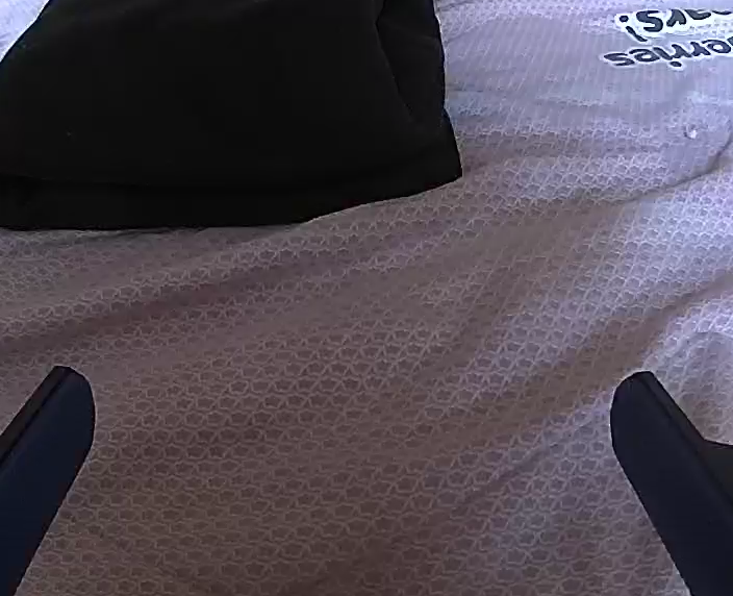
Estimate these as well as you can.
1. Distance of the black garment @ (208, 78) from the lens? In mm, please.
205 millimetres
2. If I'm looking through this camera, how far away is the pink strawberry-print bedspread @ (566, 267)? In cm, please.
19.0 centimetres
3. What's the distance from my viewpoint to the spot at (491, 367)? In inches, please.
6.7 inches
